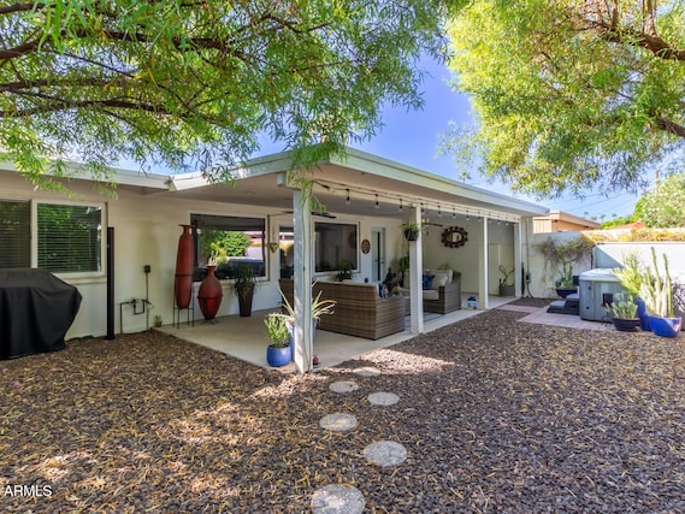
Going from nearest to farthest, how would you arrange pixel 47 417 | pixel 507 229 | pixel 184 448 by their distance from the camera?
pixel 184 448, pixel 47 417, pixel 507 229

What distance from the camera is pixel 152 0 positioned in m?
1.90

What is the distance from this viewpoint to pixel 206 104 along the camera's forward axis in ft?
11.7

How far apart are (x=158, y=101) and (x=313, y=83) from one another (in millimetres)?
1531

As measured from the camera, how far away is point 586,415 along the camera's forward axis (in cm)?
309

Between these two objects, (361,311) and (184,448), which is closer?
(184,448)

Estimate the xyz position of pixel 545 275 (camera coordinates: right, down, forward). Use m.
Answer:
(6.06, 0.54, 10.30)

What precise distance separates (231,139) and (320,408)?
3.09 m

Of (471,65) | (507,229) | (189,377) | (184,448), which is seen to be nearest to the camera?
(184,448)

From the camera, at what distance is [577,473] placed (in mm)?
2301

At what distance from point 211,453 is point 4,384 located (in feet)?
9.80

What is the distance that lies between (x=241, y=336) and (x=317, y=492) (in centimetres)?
417

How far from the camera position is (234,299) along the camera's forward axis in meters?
7.92

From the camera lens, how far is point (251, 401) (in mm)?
3506

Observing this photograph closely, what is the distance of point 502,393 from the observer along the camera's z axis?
360 centimetres

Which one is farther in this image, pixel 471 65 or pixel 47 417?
pixel 471 65

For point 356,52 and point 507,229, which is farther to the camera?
point 507,229

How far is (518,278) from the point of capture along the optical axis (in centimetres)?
1050

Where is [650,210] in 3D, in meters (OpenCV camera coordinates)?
(13.61, -2.07, 15.15)

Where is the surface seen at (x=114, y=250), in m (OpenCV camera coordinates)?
(-3.97, -0.11, 6.26)

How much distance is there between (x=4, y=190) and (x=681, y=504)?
8.01 meters

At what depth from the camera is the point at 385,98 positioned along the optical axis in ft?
11.2

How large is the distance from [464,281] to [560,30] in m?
7.98
